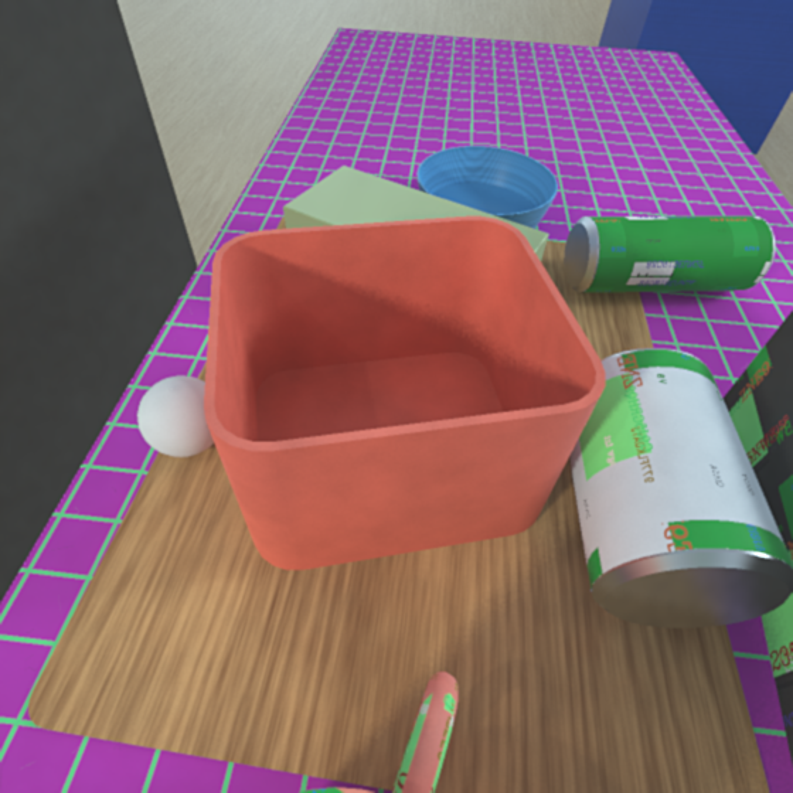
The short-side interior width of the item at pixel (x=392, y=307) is 12 centimetres.
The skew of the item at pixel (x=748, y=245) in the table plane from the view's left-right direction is 4 deg.
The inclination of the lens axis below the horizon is 50 deg.
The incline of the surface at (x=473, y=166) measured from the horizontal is 74 deg.
